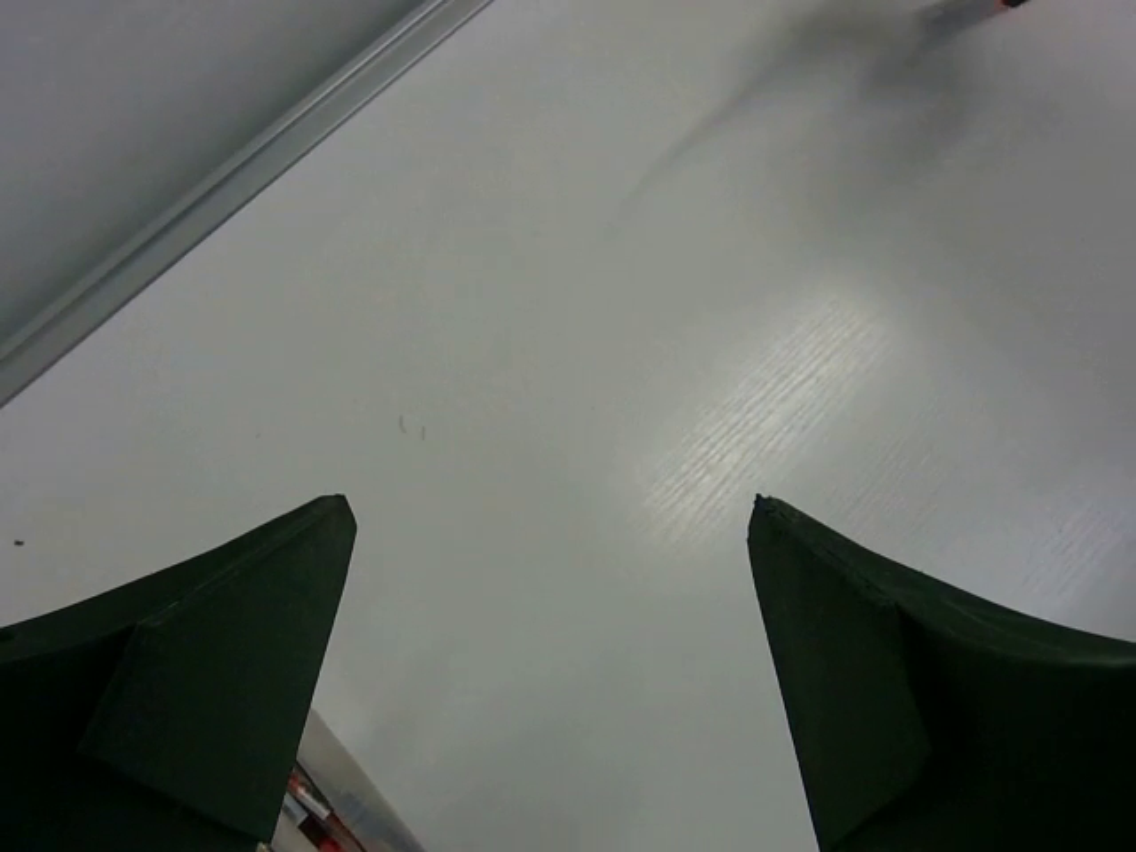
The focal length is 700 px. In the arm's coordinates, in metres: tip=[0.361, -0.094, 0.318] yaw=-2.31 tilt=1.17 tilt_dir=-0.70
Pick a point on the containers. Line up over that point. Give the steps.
Containers: pixel (316, 808)
Where the gripper would land: (608, 598)
Offset right in the picture ≈ -0.179 m
Offset up in the picture ≈ -0.121 m
Picture right, in the arm's axes = (cos(yaw), sin(yaw)) = (cos(-2.31), sin(-2.31)) = (-0.674, -0.739)
Picture up, in the arm's axes = (-sin(yaw), cos(yaw)) = (0.739, -0.674)
Move = offset right × picture right + offset up × picture up = -0.179 × (-0.674, -0.739) + (-0.121) × (0.739, -0.674) = (0.031, 0.214) m
Goal = tip + move = (0.361, -0.094) + (0.031, 0.214) = (0.392, 0.120) m
Length of the move = √(0.031² + 0.214²) = 0.216 m
Lined up before moving (within 0.02 m)? 0.216 ≥ 0.02, so no
